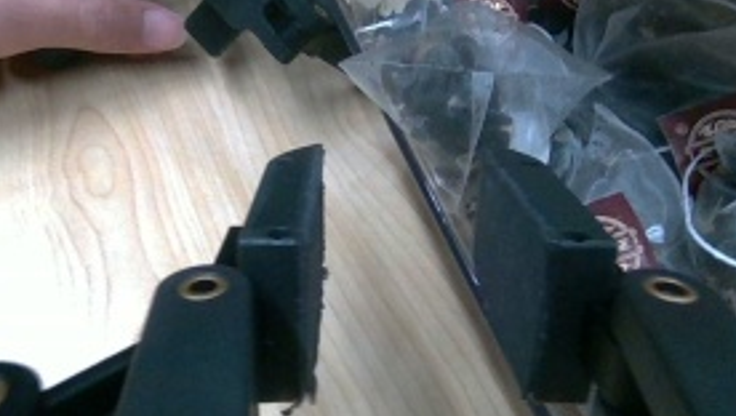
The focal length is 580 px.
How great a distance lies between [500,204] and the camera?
0.10 metres

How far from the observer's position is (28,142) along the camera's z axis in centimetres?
20.7

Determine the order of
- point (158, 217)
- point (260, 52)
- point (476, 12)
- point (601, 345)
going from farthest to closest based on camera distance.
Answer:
point (260, 52)
point (158, 217)
point (476, 12)
point (601, 345)

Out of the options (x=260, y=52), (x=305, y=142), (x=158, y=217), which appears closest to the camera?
(x=158, y=217)

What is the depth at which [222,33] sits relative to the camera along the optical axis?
203mm

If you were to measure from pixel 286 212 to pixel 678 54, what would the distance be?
0.09 m

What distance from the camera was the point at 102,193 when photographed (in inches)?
7.79

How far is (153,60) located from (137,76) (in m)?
0.01

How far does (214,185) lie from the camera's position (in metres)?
0.20

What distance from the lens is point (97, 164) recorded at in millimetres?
204

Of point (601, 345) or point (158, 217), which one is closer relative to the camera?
point (601, 345)

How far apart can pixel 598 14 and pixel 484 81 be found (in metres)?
0.03

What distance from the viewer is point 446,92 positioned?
14.0 cm

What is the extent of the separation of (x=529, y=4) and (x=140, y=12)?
14.5 cm

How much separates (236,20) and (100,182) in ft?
0.25

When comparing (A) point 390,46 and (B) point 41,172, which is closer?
(A) point 390,46

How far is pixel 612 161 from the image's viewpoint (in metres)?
0.12

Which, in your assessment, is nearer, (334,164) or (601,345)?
(601,345)

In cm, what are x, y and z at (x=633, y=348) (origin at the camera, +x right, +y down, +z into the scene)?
(3.1, 1.6, 7.0)

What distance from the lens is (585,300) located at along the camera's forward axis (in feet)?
0.26

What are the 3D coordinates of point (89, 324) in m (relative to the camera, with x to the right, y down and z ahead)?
(-0.084, 0.035, 0.172)

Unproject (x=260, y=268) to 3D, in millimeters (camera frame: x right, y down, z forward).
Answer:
(-14, 8, 76)

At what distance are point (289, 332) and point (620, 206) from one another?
7.6 centimetres
